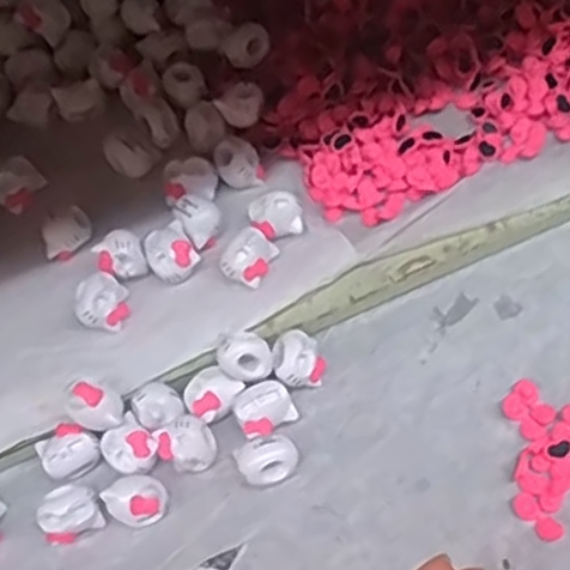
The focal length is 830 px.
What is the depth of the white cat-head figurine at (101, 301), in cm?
38.5
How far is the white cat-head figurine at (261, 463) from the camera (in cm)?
36.4
